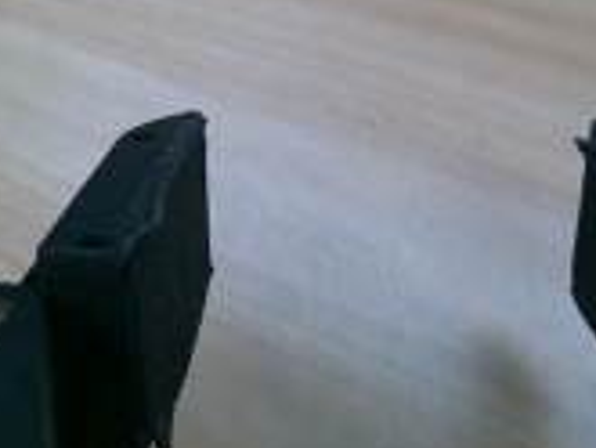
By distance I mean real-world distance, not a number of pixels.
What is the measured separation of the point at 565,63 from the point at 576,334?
5.5 cm

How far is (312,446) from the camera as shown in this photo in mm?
117

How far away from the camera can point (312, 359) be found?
12.3 cm

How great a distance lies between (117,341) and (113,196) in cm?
1.6

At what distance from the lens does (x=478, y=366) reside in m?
0.12

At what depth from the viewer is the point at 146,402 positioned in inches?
3.01

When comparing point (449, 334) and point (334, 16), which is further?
point (334, 16)

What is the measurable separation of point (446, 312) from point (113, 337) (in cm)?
6.6

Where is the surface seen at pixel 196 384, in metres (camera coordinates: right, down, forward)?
(-0.015, 0.024, 0.121)

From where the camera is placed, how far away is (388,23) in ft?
0.50

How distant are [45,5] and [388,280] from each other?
0.09m

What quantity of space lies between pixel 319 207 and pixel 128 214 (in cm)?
6.1

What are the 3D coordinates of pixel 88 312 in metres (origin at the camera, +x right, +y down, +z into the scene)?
(-0.019, 0.008, 0.073)

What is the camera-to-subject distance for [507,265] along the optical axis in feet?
0.42

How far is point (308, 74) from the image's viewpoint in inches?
5.81

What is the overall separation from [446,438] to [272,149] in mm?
57

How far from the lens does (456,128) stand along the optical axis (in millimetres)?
142

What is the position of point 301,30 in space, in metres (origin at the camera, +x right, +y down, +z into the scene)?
(0.001, -0.038, 0.153)

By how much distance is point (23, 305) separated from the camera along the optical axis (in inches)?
2.74
